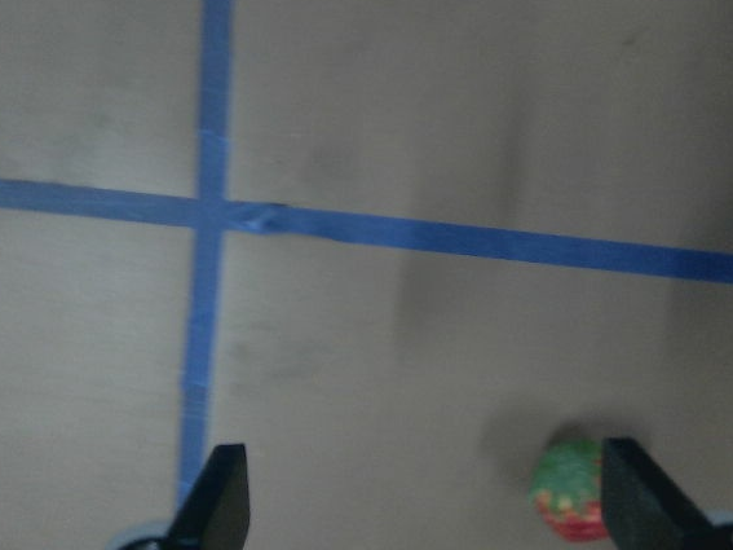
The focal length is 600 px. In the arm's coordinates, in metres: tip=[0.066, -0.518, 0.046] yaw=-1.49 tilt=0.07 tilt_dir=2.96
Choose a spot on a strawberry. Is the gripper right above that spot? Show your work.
Strawberry: at (564, 492)
Going straight down, the gripper lands at: (414, 382)
Offset right in the picture ≈ 0.048 m
Offset up in the picture ≈ -0.031 m
Picture right, in the arm's axes = (cos(yaw), sin(yaw)) = (cos(-1.49), sin(-1.49)) = (0.081, -0.997)
Picture up, in the arm's axes = (-sin(yaw), cos(yaw)) = (0.997, 0.081)
Move = offset right × picture right + offset up × picture up = 0.048 × (0.081, -0.997) + (-0.031) × (0.997, 0.081) = (-0.027, -0.050) m
Goal = tip + move = (0.066, -0.518) + (-0.027, -0.050) = (0.039, -0.568) m
Length of the move = √((-0.027)² + (-0.050)²) = 0.057 m
Lined up (within 0.02 m)? 0.057 ≥ 0.02, so no
